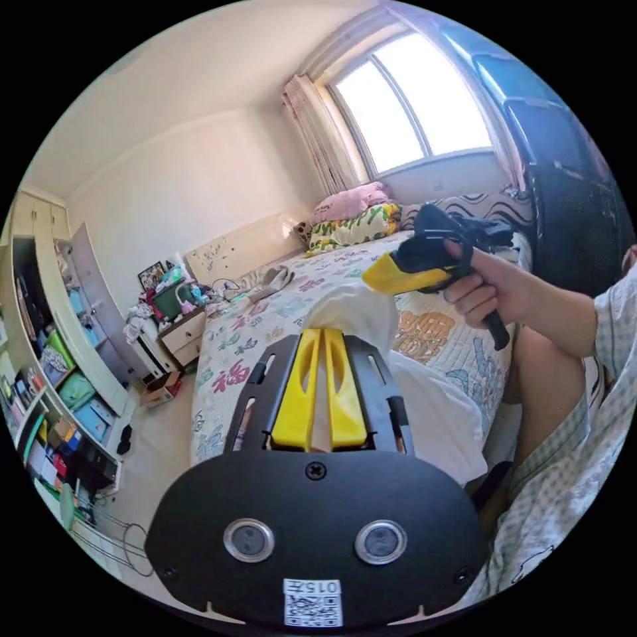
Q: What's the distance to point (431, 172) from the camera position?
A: 122cm
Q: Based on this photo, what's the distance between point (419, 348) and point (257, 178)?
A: 292cm
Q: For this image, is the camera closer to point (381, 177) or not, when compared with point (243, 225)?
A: yes
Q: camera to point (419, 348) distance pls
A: 32cm
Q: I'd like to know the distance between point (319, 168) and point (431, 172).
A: 151cm
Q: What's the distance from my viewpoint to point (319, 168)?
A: 201cm
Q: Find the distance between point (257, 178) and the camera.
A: 205cm
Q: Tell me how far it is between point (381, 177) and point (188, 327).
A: 265cm
